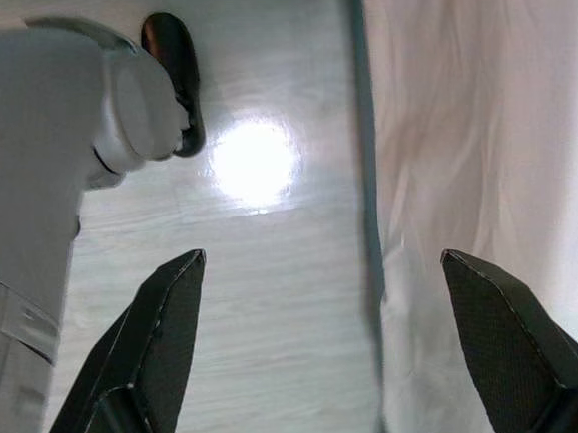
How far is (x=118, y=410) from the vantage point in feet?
0.221

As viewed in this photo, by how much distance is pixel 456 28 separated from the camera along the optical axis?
26.8 centimetres

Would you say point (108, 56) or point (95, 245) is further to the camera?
point (95, 245)

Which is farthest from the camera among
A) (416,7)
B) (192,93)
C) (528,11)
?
(192,93)

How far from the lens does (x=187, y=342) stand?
95 millimetres

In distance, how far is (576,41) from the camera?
0.605 feet

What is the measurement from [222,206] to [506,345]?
58.8 cm

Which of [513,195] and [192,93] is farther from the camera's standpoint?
[192,93]

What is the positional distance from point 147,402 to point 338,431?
88.2 cm

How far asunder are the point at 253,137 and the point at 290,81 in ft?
0.326

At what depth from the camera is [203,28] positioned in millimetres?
574

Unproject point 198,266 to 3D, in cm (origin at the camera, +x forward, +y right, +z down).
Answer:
(10.7, -2.4, 1.3)

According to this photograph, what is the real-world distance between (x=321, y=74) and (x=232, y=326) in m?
0.451

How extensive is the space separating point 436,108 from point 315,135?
0.332 metres

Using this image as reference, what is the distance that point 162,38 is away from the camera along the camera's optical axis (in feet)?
1.712

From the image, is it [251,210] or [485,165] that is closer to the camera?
[485,165]

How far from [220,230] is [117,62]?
44.1 centimetres

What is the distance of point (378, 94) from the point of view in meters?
0.378

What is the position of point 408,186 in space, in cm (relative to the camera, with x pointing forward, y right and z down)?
(37.4, 11.0, -2.8)

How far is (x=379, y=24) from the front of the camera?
1.159 ft

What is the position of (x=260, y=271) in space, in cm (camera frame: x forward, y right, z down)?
(69.1, -4.9, 9.3)

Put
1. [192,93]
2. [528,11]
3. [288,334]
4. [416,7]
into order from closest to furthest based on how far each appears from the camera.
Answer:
[528,11] < [416,7] < [192,93] < [288,334]

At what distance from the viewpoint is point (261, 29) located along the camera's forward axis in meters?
0.576
